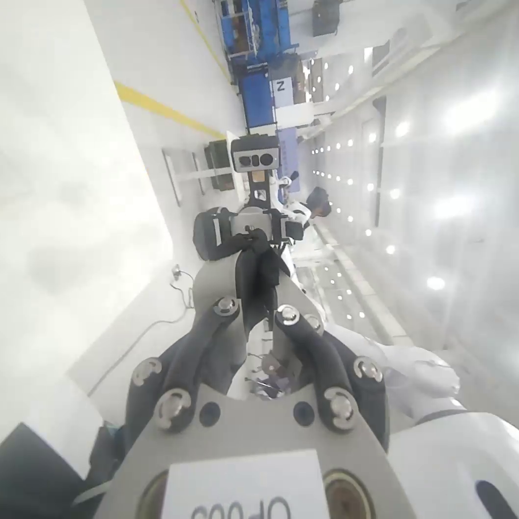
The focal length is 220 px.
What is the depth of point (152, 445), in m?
0.055
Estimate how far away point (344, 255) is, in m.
7.302
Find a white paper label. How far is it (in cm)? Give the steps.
Position in the image: (282, 485)
Edge pixels: (167, 484), (322, 484)
Span in pixels = 322 - 167 = 155 px
Actual span ≈ 3.3 cm
Distance from the camera = focal length · actual span / span in pixels = 220 · 3.3 / 155 = 4.7 cm
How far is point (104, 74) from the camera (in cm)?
43.6
